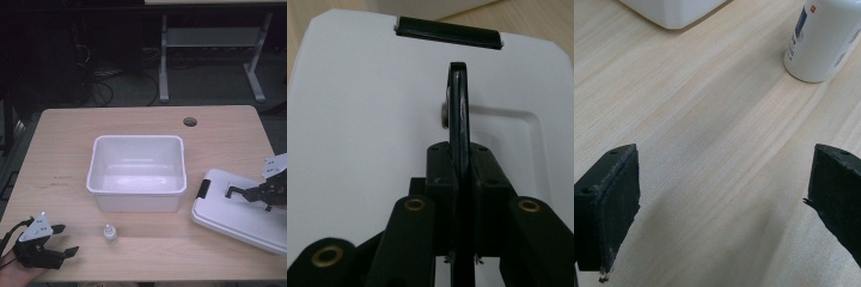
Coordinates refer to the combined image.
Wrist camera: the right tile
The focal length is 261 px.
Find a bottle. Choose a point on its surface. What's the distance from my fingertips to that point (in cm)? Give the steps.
Where the fingertips would meet: at (723, 160), depth ≈ 11.4 cm
Bottle: at (824, 36), depth ≈ 12.8 cm
Forward = object depth - fingertip depth = 12.8 - 11.4 = 1.4 cm
Right of the fingertips ≈ 5.1 cm
Down from the fingertips ≈ -6.1 cm
Total distance = √(forward² + right² + down²) = √(1.4² + 5.1² + (-6.1)²) = 8.1 cm
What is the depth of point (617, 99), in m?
0.15
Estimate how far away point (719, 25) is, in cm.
17.7
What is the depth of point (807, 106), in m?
0.15
